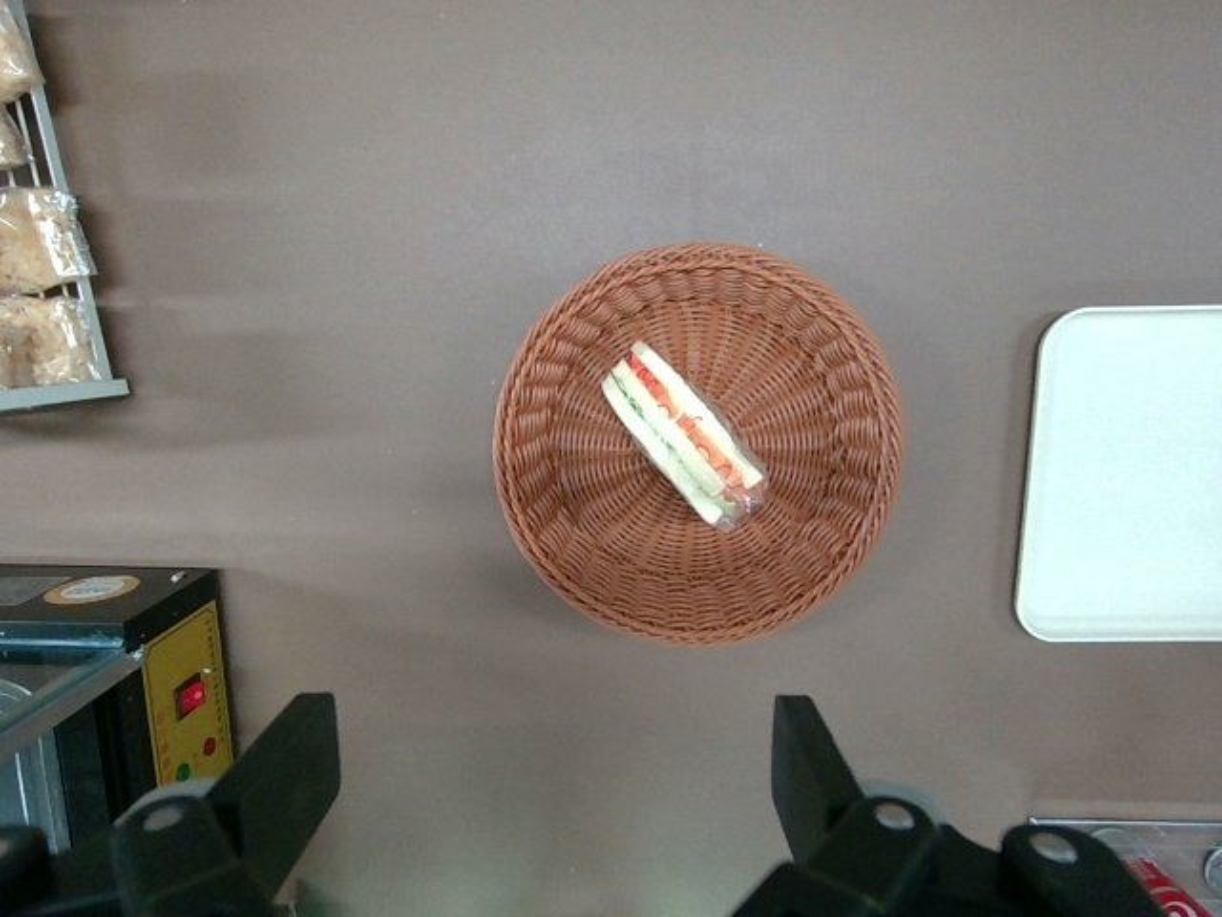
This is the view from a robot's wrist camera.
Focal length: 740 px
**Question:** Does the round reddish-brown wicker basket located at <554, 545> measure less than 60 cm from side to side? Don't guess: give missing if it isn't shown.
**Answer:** Yes.

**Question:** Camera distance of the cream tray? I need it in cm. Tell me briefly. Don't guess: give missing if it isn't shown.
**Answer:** Approximately 57.4 cm.

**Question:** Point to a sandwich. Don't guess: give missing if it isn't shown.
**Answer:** <684, 436>

